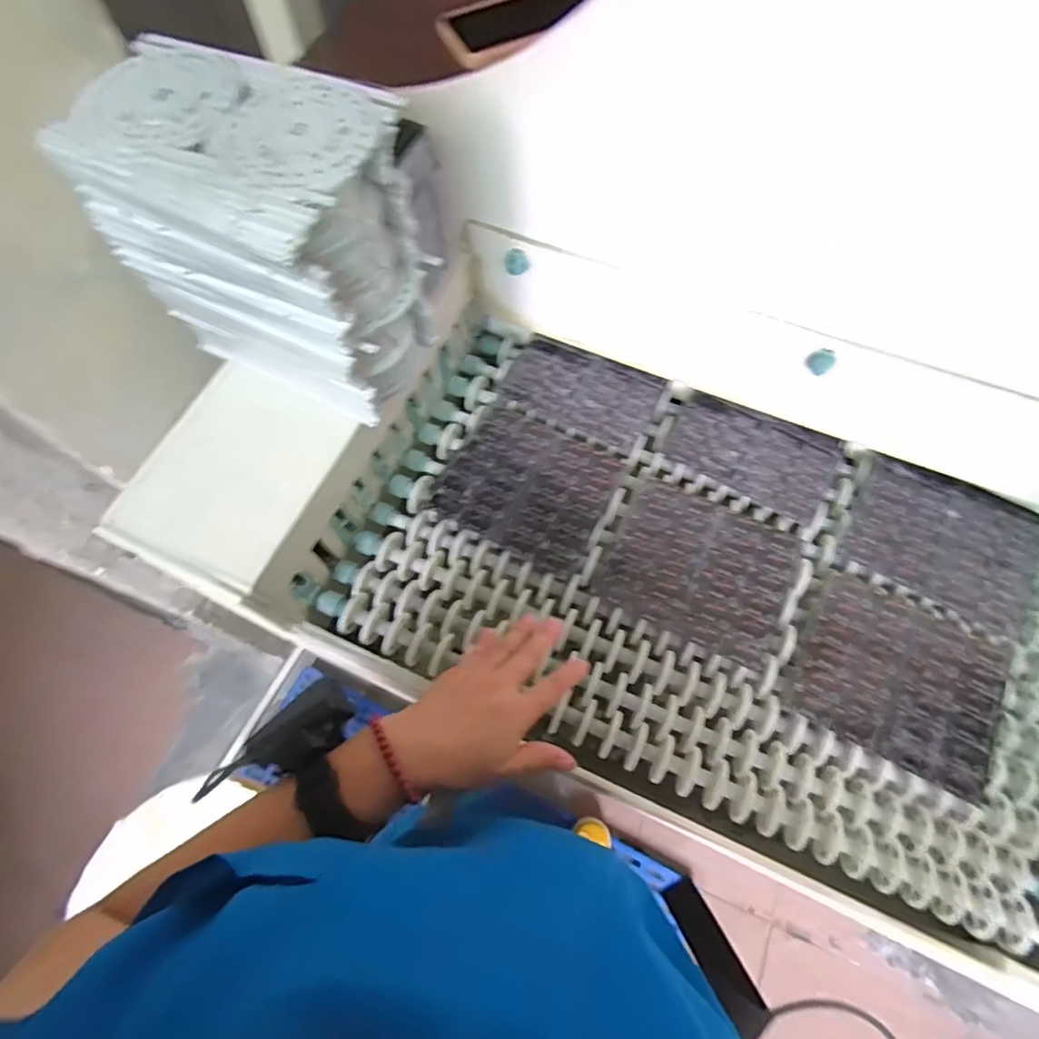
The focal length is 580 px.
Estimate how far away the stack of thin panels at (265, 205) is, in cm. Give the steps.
Endpoints: (39, 136), (431, 316)
Real span ≈ 34.2 cm
Span in pixels = sqrt((431 - 39)^2 + (316 - 136)^2) = 431 px
Depth = focal length * real span / span in pixels = 580 * 34.2 / 431 = 46.0 cm
